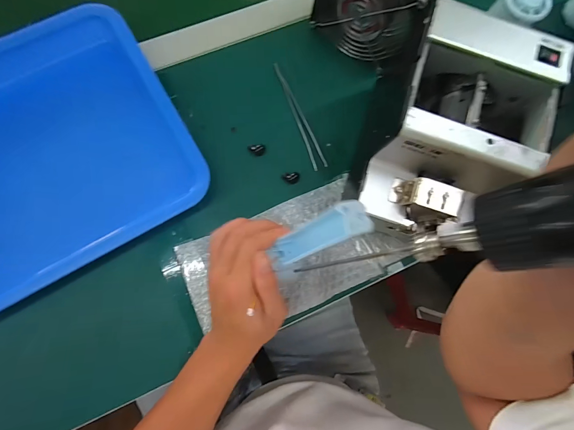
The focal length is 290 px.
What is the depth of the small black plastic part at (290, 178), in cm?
35.5
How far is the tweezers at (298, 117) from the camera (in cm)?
36.3
